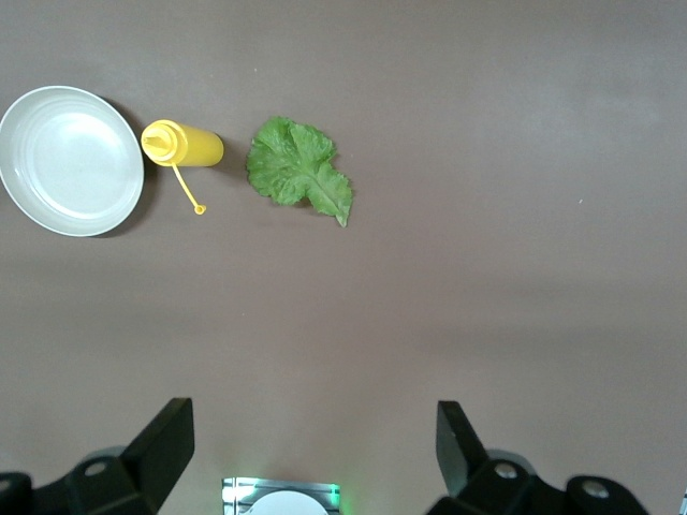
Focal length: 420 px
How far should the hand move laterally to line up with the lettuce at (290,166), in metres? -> left by 0.061 m
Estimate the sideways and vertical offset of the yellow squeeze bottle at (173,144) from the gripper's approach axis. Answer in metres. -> left by 0.165 m, up by 0.147 m
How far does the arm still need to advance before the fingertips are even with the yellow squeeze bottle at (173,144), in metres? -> 0.283 m
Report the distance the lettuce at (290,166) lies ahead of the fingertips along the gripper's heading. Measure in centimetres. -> 41.8 cm
